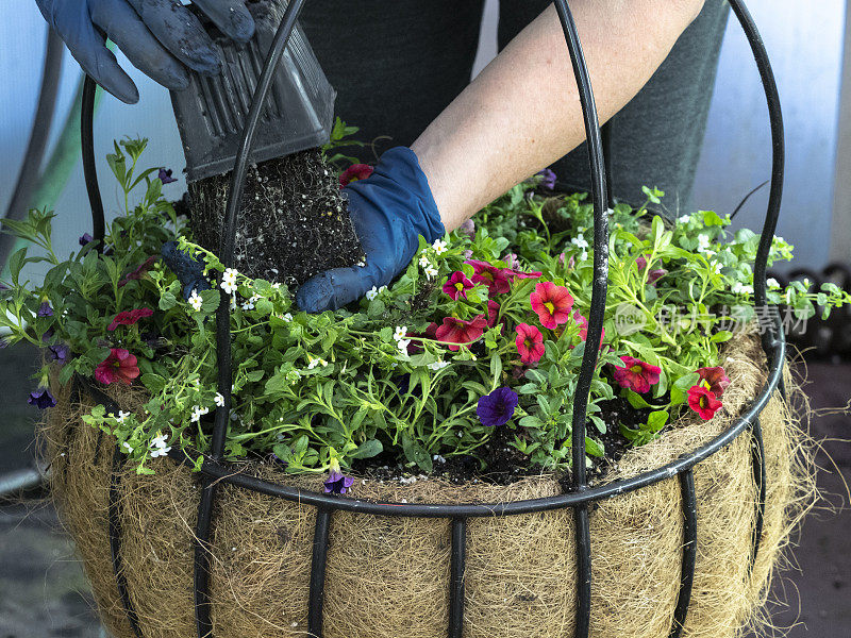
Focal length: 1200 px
Depth to the blue latex glove at column 379, row 232, please. In centimeters, please. Return JSON. Answer: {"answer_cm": 79.7}
What is the distance between the camera and the red flower at column 461, row 331 in centimeters? Return JSON. Answer: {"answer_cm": 73.2}
i need the depth for the surface at column 524, row 491
In centimeters, please. Return JSON. Answer: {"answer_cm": 67.7}
Along the viewing direction, how far away is the surface at column 551, row 406 in centimeters? Return JSON. Answer: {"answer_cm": 70.6}
